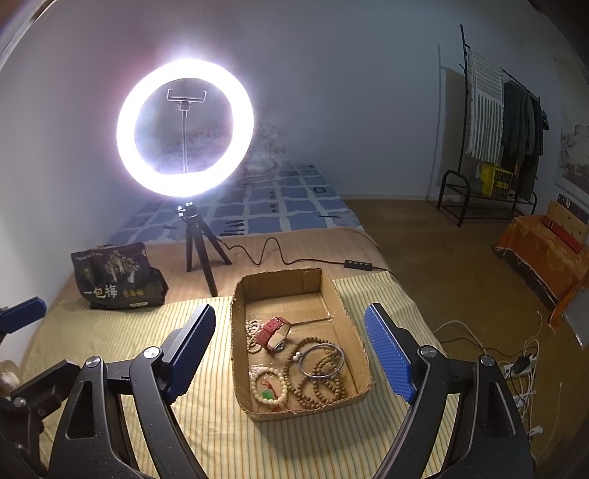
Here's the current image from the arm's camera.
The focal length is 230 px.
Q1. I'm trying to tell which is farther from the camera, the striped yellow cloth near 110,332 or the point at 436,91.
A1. The point at 436,91.

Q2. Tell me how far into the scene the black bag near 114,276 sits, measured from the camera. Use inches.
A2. 14.9 inches.

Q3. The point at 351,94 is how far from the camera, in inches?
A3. 53.1 inches.

